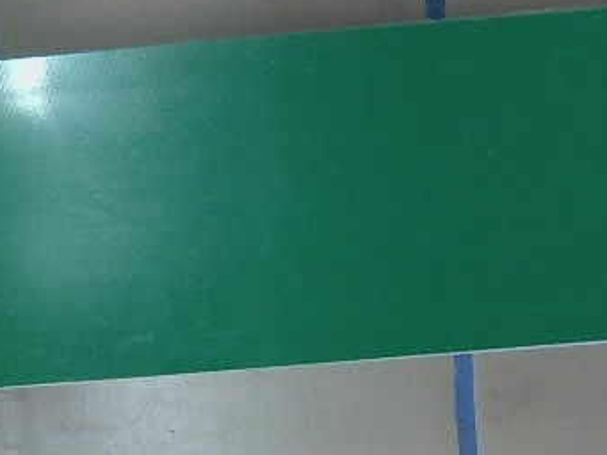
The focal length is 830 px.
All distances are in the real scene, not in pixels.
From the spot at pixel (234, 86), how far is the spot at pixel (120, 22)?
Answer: Roughly 11.1 cm
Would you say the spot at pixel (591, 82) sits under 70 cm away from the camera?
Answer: Yes
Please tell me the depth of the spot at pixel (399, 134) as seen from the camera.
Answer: Roughly 36.5 cm
